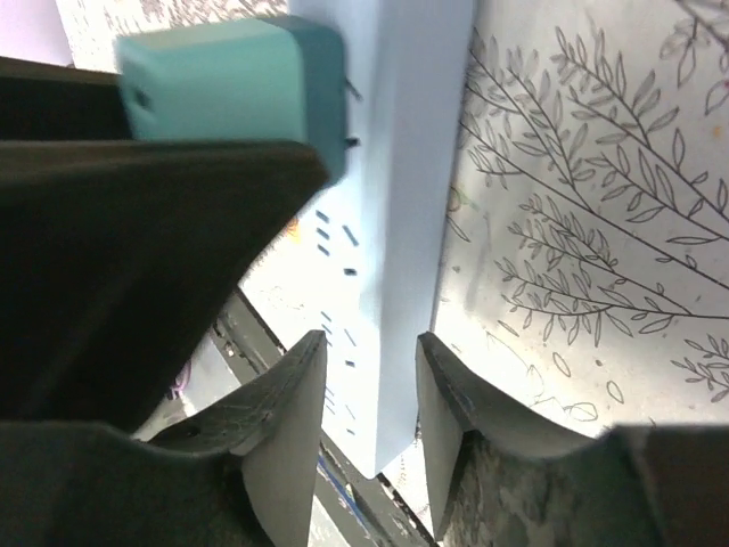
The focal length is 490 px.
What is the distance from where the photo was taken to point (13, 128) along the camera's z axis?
108 mm

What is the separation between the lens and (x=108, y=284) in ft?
0.308

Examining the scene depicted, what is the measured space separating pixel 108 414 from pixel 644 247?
11.9 cm

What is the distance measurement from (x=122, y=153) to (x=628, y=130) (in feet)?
0.318

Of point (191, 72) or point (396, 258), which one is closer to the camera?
point (191, 72)

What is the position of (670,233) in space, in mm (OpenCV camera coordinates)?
(62, -8, 99)

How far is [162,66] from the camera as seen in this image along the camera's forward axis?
0.314 feet

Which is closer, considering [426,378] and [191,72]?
[191,72]

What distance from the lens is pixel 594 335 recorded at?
123 millimetres

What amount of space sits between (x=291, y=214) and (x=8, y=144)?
2.19 inches

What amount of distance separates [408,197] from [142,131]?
0.066m

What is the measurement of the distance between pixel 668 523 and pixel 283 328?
0.290 meters

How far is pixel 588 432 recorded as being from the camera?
5.36 inches

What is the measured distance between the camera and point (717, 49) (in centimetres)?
8.2

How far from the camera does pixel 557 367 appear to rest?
0.449 ft

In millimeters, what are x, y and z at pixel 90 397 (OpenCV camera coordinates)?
(-56, 26, 102)

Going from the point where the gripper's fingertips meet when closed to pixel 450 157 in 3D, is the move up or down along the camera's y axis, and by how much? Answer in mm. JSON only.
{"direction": "up", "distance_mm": 52}

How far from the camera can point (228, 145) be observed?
104 millimetres

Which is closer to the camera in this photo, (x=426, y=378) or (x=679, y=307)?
(x=679, y=307)

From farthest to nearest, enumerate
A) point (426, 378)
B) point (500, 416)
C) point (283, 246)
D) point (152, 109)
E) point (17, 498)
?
point (283, 246) > point (426, 378) > point (152, 109) > point (500, 416) > point (17, 498)

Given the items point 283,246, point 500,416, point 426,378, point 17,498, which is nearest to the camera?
point 17,498

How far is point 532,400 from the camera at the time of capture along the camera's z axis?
0.492ft

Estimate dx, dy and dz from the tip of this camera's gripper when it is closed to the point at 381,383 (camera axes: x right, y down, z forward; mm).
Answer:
(4, 19, 24)

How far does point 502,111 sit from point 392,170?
0.031m

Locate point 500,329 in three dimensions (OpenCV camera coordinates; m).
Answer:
(0.042, 0.017, 0.150)

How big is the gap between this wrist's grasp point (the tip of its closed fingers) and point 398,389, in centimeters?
4.2

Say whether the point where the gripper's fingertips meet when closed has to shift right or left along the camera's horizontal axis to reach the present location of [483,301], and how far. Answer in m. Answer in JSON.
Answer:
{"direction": "right", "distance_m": 0.035}
